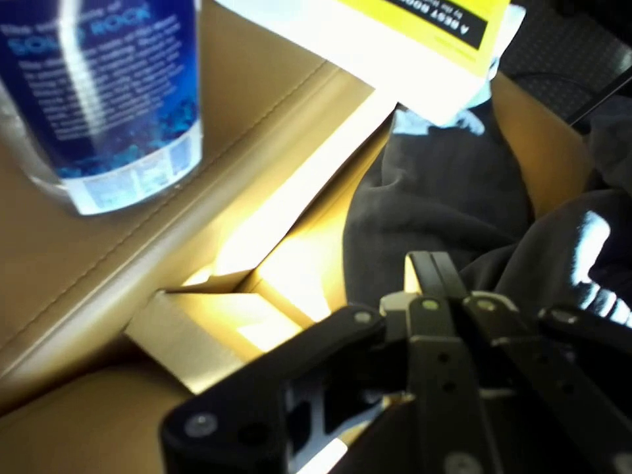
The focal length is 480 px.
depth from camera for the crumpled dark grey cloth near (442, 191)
I'd say 48.5 centimeters.
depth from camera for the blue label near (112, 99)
I'd say 14.0 centimeters.
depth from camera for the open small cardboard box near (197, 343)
I'd say 24.0 centimeters.
